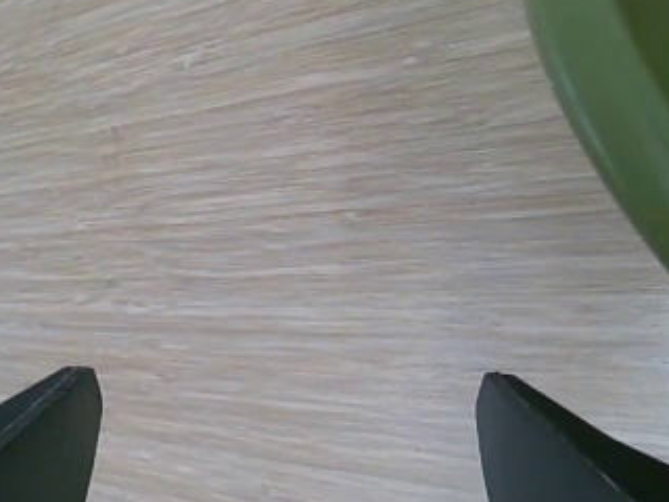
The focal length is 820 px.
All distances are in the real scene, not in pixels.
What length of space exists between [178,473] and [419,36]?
22.4cm

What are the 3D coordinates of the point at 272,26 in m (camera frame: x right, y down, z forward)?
(-0.023, -0.082, 0.302)

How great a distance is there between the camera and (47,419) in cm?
11.8

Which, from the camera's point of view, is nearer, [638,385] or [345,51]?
[638,385]

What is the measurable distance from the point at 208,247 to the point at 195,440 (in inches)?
3.53

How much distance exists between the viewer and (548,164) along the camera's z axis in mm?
251

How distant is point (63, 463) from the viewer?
127mm

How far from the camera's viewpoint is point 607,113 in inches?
3.03

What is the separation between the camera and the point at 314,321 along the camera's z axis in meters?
0.312

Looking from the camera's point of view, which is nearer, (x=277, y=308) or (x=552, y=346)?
(x=552, y=346)

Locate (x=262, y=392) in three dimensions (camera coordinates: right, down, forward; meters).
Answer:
(-0.030, 0.058, 0.333)

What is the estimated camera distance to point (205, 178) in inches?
13.10

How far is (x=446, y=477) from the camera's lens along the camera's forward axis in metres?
0.288

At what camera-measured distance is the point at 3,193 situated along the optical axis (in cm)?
41.8

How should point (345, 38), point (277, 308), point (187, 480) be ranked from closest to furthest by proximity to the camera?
point (345, 38) → point (277, 308) → point (187, 480)

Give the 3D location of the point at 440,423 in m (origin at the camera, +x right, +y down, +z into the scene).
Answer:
(0.037, 0.061, 0.287)

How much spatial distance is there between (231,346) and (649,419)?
16.7 centimetres

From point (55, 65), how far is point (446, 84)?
202 millimetres

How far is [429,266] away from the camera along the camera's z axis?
279 mm

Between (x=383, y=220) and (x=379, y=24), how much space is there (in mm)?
66

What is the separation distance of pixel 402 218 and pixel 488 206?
0.032 m

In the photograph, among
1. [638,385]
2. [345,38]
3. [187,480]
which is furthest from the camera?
[187,480]
